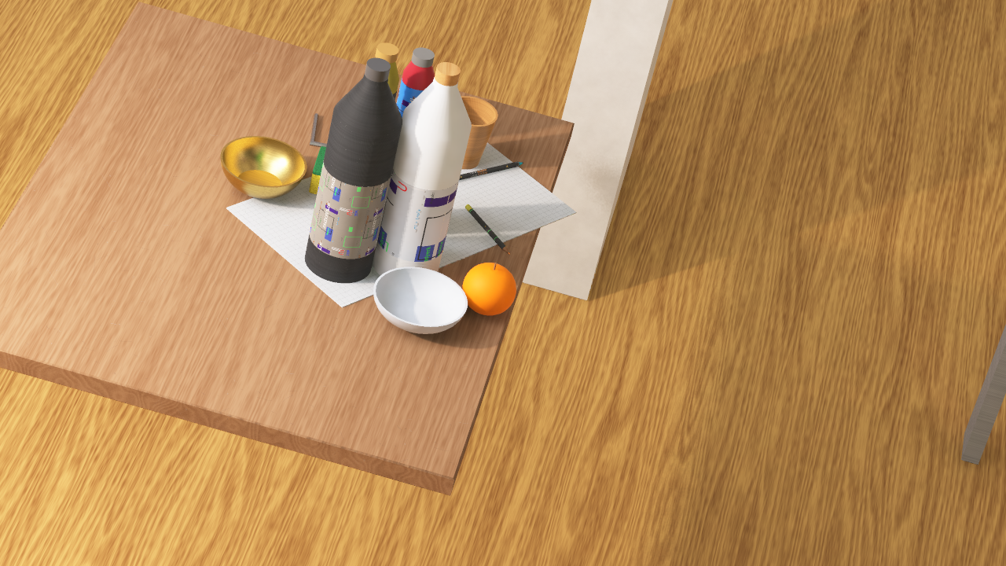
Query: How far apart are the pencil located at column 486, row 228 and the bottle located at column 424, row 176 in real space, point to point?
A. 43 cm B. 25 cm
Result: B. 25 cm
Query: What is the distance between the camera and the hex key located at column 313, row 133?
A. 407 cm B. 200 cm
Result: A. 407 cm
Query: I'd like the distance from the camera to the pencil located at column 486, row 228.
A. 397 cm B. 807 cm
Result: A. 397 cm
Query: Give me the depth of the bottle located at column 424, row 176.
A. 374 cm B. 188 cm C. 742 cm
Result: A. 374 cm
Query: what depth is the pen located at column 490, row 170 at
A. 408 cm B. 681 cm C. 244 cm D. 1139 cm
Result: A. 408 cm
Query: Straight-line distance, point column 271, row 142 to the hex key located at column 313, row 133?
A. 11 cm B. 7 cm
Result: A. 11 cm
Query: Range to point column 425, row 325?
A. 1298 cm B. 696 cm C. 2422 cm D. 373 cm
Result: D. 373 cm
